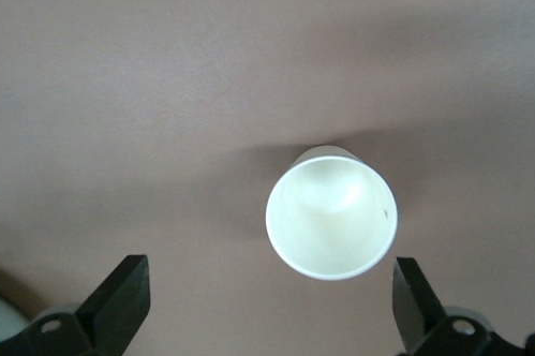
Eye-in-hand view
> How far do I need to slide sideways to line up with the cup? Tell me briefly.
4 cm right to line up with the cup.
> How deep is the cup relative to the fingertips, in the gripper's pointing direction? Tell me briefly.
The cup: 15 cm.
